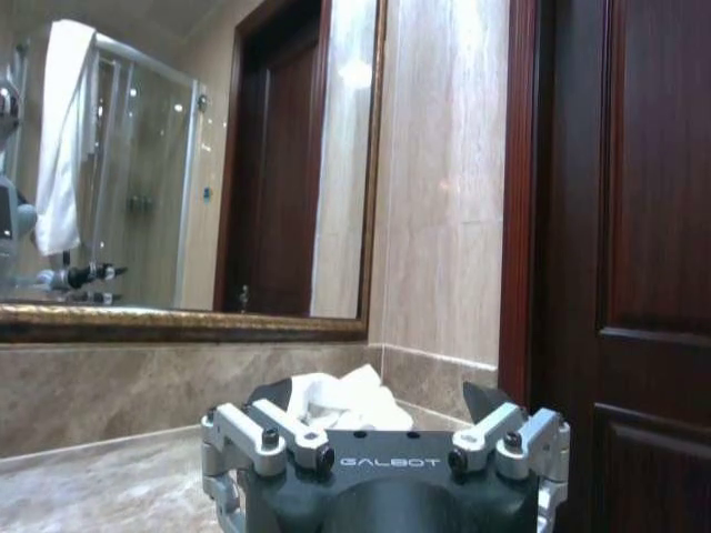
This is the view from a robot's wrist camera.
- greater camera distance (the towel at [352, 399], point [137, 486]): the towel at [352, 399]
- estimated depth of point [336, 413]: 0.8 m
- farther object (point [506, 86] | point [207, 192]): point [207, 192]
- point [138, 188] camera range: 2.1 m
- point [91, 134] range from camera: 1.9 m
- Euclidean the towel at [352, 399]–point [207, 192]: 1.6 m
